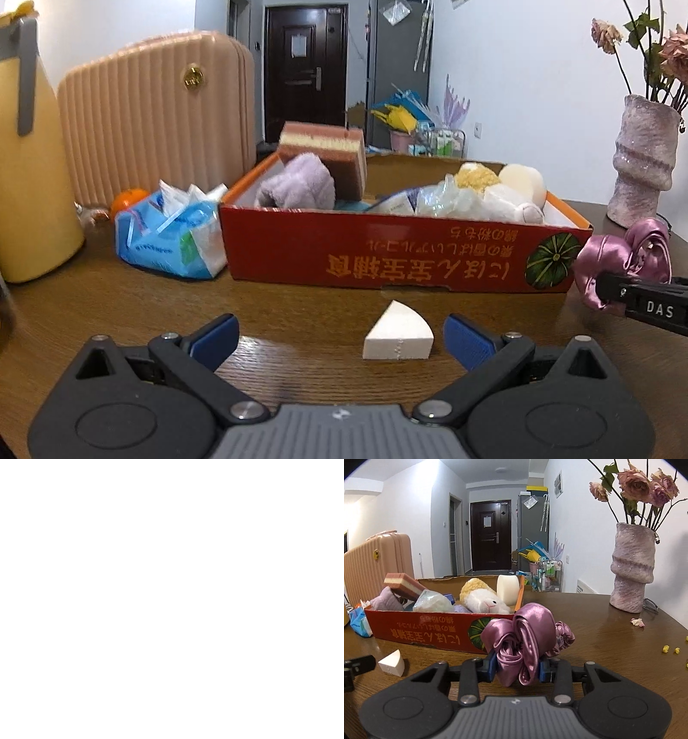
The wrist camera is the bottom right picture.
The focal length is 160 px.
In this picture, how far from the camera is the surface at [430, 540]?
215.5 centimetres.
distance from camera to the white round sponge near [509, 589]?
27.8 centimetres.
the purple satin scrunchie near [524, 642] further than 20 centimetres from cam
True or false?
False.
I'm wondering how far the white round sponge near [509, 589] is from the surface at [540, 656].
18.6 centimetres.
Can you tell if the plush lamb near [486, 599] is closer to the camera than the surface at [462, 493]? True or false?
True.
How far from the camera would you say the surface at [562, 528] is?
170.9 centimetres.
